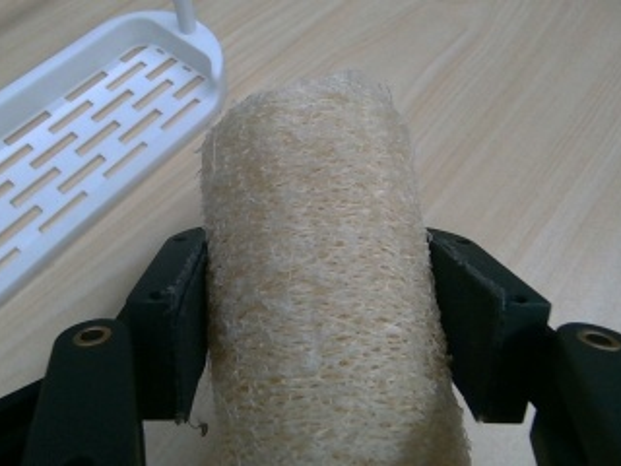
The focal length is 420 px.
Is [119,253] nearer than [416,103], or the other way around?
[119,253]

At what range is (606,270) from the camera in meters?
0.17

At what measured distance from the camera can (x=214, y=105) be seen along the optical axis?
18.1 cm

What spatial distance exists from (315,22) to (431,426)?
0.678 feet

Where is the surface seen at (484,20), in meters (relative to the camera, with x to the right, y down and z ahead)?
(0.091, -0.112, 0.229)

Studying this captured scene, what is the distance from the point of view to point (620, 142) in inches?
7.86

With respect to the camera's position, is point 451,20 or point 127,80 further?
point 451,20

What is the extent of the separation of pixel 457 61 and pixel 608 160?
0.267ft

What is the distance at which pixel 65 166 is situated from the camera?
165 mm

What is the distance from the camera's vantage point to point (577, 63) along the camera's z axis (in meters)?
0.22

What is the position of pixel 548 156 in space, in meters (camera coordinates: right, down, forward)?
(0.104, -0.034, 0.193)

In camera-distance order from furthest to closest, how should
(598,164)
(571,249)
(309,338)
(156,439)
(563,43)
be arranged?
(563,43), (598,164), (571,249), (156,439), (309,338)

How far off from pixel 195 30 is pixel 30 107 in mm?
79

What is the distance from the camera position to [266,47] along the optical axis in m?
0.21

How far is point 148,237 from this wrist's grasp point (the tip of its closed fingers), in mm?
77

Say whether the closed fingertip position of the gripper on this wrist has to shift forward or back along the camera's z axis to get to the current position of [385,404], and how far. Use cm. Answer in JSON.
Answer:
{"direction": "back", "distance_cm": 5.4}

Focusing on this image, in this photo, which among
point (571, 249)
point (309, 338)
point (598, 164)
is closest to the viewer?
point (309, 338)

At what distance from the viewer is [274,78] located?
7.77 inches

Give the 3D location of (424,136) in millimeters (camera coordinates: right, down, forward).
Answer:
(50, -43, 191)

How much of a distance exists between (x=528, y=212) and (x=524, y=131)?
0.04m

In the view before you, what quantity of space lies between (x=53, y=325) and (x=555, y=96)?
239mm

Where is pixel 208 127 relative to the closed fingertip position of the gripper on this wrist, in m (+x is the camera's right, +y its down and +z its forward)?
(-0.046, -0.054, 0.068)

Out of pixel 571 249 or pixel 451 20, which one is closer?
pixel 571 249

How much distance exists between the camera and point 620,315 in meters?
0.16

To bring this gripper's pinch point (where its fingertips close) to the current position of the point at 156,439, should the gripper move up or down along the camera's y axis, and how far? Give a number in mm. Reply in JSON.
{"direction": "down", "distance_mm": 57}

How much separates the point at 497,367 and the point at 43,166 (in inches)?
6.90

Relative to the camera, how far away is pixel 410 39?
0.22 meters
